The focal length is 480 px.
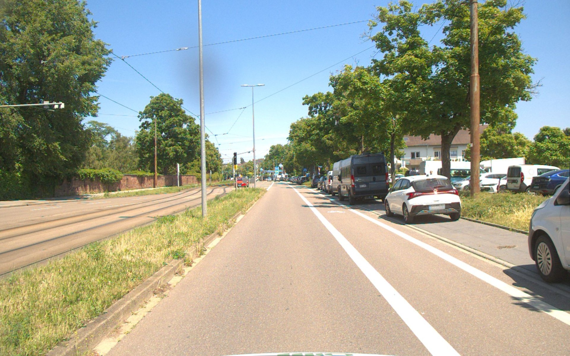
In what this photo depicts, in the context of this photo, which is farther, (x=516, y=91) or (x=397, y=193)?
(x=516, y=91)

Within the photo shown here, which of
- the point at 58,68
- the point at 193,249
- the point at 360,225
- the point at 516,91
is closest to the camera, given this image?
the point at 193,249

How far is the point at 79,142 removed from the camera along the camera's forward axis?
4089cm

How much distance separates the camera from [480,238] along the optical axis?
11571mm

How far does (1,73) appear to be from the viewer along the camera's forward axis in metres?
32.9

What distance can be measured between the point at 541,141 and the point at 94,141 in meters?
50.1

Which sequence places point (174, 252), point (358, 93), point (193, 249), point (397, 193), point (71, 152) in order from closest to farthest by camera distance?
point (174, 252), point (193, 249), point (397, 193), point (358, 93), point (71, 152)

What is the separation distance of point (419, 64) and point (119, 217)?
14522 millimetres

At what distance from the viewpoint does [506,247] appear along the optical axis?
10078 millimetres

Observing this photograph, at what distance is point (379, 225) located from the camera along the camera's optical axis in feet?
49.9

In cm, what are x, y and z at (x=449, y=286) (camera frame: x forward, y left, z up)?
(697, -232, -154)

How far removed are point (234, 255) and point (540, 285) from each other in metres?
5.38

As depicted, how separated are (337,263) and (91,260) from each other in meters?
4.23

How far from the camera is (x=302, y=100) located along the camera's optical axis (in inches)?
2396

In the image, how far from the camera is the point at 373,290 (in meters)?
6.55

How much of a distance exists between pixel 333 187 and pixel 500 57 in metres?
20.1

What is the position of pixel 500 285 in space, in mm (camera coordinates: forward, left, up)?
(6955, -3061, -1527)

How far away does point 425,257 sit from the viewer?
9345 millimetres

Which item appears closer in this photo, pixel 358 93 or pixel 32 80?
pixel 358 93

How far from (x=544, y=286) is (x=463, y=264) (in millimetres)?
1752

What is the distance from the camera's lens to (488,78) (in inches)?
710

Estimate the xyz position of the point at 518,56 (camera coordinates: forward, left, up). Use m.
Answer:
(17.43, -8.34, 4.12)

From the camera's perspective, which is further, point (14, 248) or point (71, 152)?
point (71, 152)
